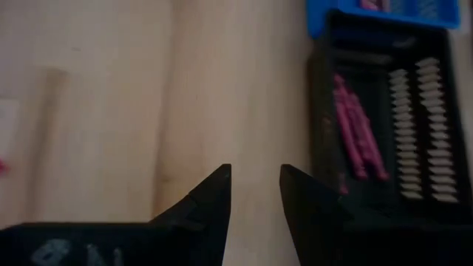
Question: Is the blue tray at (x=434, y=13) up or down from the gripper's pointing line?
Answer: up

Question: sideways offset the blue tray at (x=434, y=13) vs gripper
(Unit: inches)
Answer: 6.2 to the right

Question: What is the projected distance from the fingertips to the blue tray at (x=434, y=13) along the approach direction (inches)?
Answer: 5.2

